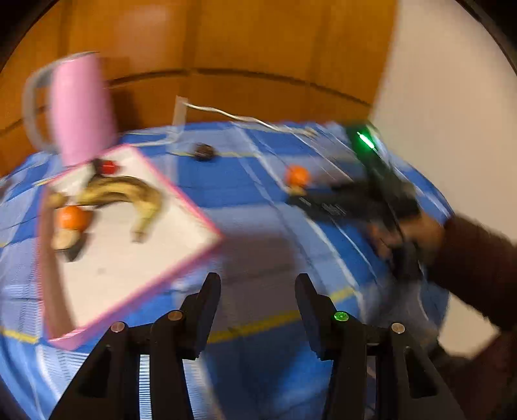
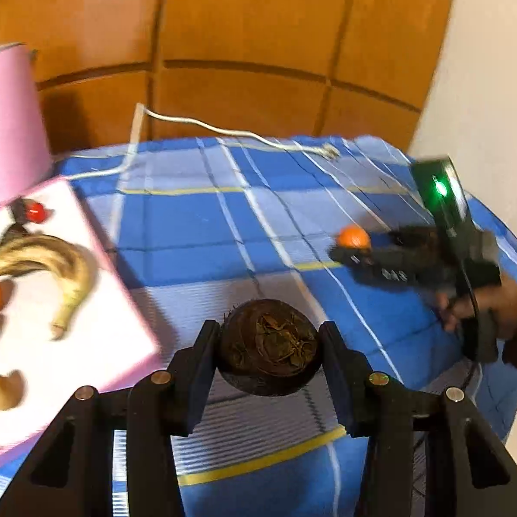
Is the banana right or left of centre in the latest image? left
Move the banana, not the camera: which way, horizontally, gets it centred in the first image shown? right
